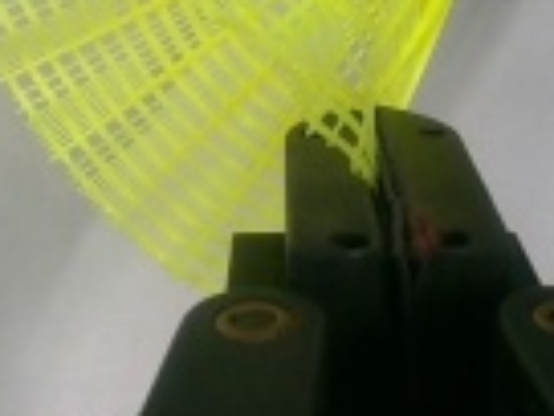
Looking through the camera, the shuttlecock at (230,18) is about 109 millimetres away.
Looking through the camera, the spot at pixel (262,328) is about 78 millimetres away.
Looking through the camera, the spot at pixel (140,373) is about 186 millimetres away.
